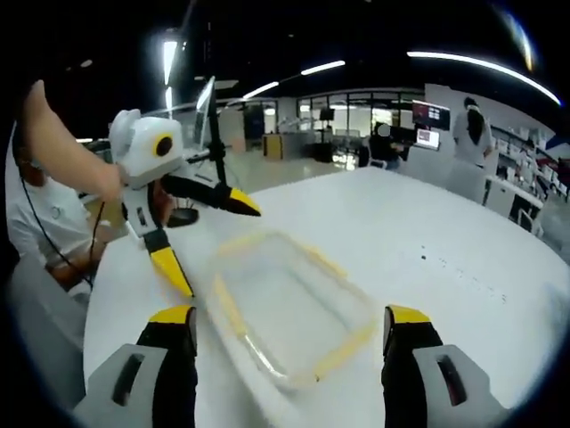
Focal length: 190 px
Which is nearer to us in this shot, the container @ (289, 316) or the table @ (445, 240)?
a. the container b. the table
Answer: a
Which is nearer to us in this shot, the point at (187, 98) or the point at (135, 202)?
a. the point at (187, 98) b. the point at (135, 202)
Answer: b
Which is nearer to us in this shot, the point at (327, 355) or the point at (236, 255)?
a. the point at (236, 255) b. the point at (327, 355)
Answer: b
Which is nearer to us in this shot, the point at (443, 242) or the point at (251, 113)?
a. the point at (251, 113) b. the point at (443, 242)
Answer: b
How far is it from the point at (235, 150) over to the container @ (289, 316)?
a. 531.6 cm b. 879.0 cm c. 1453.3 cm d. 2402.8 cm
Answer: a
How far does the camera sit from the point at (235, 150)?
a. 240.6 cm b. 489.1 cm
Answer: b
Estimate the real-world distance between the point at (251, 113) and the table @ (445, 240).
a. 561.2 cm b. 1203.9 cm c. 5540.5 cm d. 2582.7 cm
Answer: a
